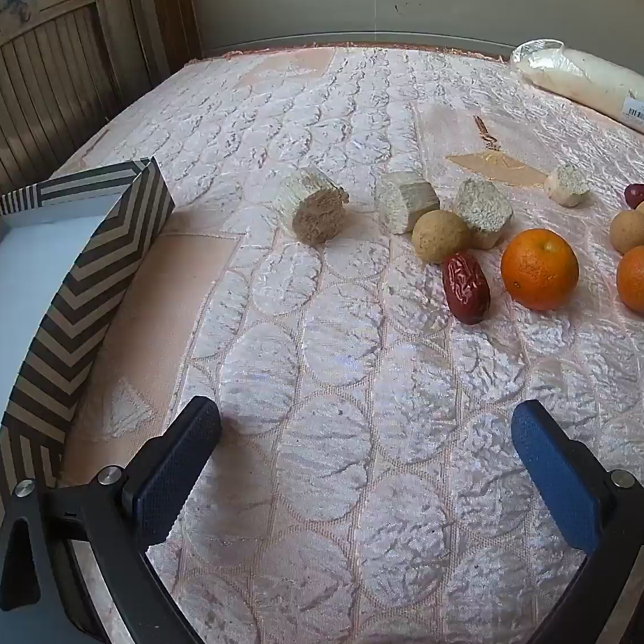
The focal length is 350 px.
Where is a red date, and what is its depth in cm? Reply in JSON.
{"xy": [465, 287], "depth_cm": 12.6}
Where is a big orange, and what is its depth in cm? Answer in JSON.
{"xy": [539, 268], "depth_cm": 12.3}
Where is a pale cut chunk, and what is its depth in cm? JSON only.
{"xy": [484, 213], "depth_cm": 15.3}
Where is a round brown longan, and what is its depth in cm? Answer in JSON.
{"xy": [440, 236], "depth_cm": 13.9}
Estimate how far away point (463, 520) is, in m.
0.091
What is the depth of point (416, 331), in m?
0.132
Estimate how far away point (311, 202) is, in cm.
14.3
